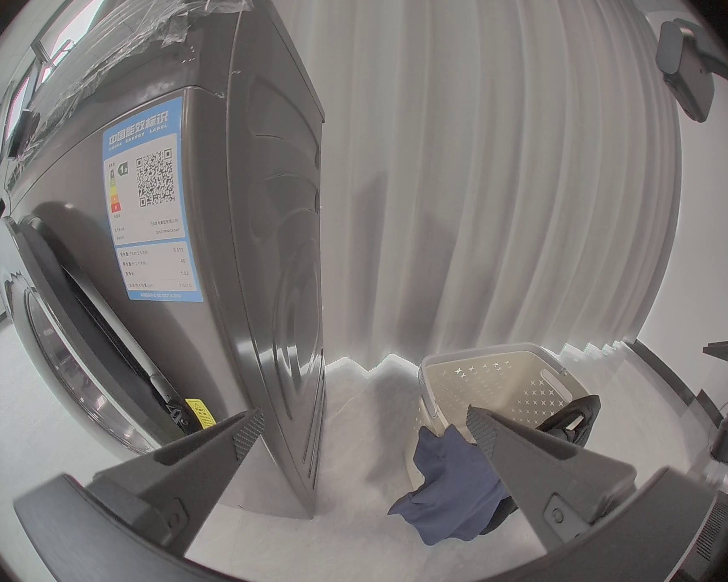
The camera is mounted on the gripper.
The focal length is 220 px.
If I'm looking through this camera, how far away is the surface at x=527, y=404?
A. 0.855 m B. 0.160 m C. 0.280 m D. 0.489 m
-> D
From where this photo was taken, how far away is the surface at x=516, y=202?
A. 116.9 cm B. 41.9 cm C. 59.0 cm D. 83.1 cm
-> C
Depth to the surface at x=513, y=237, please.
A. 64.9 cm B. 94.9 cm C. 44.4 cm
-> A
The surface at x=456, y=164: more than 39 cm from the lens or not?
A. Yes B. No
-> A
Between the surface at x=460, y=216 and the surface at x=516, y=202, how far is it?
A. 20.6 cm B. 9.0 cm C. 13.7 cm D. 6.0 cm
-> A
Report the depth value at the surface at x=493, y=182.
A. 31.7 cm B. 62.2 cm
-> B
